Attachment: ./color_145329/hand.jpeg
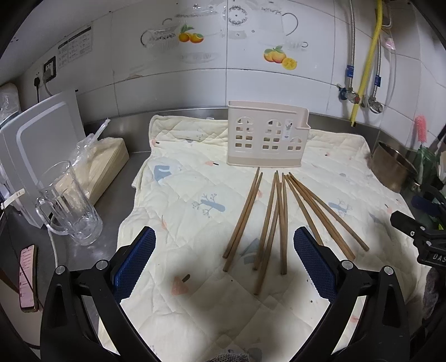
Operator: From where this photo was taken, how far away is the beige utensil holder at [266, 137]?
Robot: 36.0 cm
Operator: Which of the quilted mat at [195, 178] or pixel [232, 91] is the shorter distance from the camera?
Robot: the quilted mat at [195, 178]
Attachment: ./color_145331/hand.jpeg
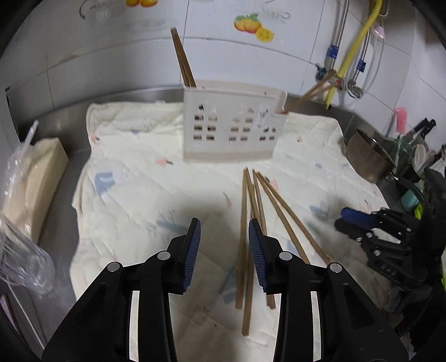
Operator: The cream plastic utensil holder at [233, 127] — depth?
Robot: 27.9 cm
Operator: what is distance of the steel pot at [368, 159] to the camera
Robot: 34.7 cm
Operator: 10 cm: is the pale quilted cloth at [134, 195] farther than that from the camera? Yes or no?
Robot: yes
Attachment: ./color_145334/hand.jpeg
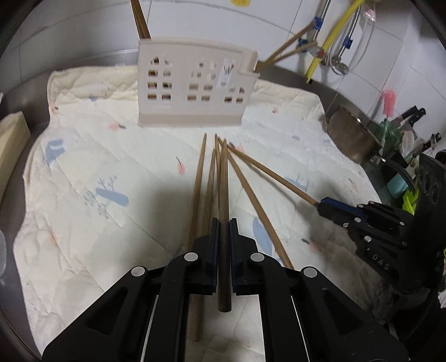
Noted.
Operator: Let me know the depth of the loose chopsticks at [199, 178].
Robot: 21.1 cm
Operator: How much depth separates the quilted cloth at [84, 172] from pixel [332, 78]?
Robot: 27.8 cm
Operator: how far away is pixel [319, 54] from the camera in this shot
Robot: 29.0 cm
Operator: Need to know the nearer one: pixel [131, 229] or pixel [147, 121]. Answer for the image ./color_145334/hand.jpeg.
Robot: pixel [131, 229]
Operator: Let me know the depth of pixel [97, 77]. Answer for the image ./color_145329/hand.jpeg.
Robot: 34.1 cm
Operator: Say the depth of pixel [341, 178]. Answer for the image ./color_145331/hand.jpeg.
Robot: 36.2 cm
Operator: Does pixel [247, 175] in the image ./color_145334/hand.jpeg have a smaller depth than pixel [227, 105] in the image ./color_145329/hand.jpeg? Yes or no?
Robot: yes
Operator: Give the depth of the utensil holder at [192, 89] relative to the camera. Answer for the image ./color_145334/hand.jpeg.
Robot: 22.6 cm
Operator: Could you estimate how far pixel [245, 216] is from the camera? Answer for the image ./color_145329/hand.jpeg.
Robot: 28.2 cm
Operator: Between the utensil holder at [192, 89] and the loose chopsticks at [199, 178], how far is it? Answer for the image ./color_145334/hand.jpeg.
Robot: 13.4 cm
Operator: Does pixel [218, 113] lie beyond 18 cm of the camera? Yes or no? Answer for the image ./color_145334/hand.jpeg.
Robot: yes
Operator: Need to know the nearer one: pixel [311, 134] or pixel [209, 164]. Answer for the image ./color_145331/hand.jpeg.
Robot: pixel [209, 164]
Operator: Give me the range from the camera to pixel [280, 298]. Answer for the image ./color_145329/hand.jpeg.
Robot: 17.0 cm
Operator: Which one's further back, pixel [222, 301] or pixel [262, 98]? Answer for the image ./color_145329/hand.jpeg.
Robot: pixel [262, 98]
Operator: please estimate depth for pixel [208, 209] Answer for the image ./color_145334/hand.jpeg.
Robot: 18.8 cm
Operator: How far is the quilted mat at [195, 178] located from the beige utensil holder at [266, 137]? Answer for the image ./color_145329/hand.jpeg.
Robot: 17.7 cm
